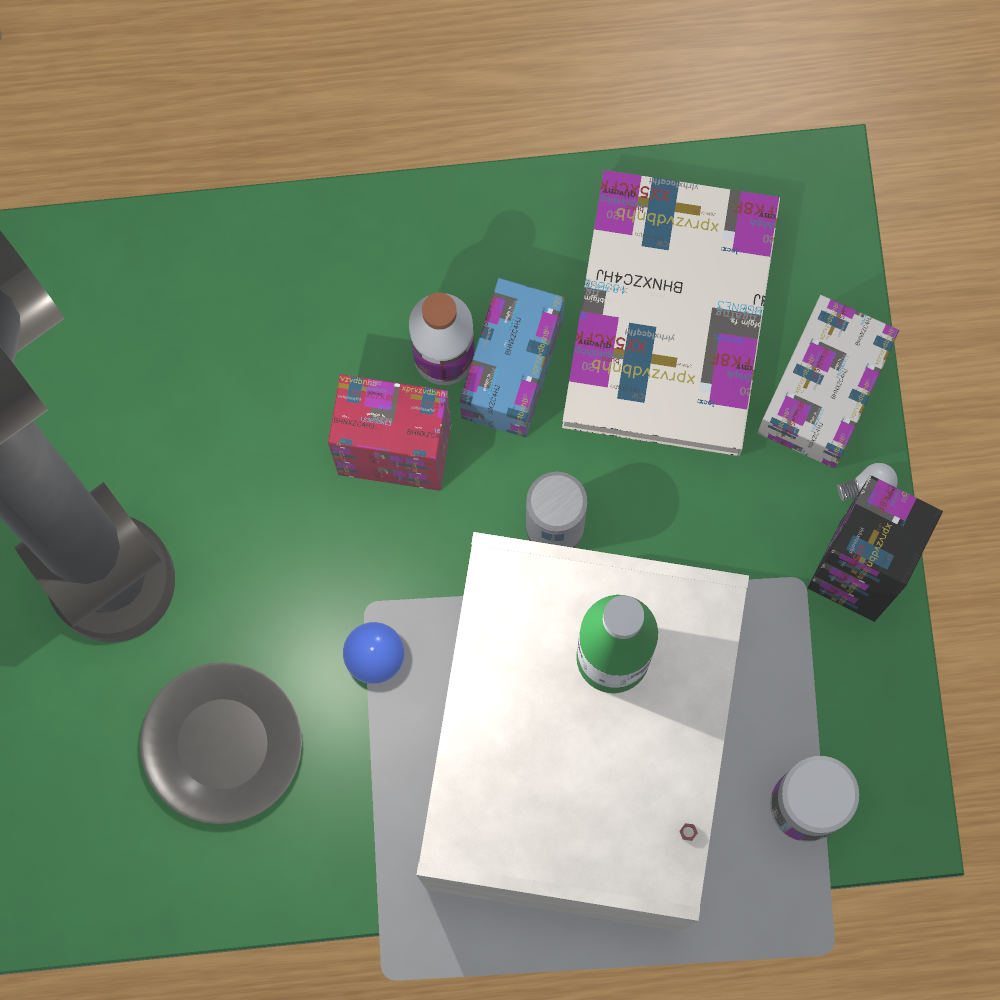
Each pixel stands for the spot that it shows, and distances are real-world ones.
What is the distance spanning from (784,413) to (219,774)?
603mm

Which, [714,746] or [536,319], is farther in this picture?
[536,319]

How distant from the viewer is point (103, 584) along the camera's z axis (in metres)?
2.358

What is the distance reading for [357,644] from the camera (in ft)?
8.097

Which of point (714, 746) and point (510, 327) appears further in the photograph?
point (510, 327)

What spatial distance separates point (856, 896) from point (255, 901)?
99.9cm

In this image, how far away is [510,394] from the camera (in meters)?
2.485

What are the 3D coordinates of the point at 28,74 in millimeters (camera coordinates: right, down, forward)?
(-584, -527, 3437)

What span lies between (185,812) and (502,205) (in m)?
0.635

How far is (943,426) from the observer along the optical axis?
10.980 feet

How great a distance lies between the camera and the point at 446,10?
3.449 meters

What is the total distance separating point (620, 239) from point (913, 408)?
35.09 inches

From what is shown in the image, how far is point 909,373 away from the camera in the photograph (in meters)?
3.359

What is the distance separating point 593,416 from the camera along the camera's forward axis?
2528 millimetres

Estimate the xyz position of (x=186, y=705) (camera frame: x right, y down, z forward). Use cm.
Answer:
(-28.3, 18.6, 250.4)

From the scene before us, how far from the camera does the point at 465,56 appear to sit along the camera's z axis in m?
3.438

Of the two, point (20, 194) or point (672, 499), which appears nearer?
point (672, 499)
